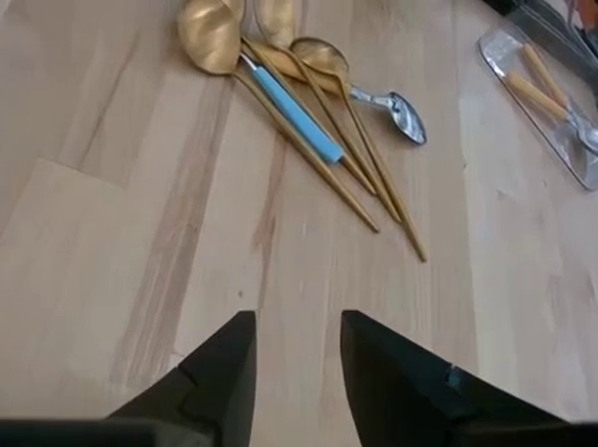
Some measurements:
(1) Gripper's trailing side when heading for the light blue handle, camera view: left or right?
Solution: left
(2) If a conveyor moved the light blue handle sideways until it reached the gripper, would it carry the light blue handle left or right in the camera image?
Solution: left
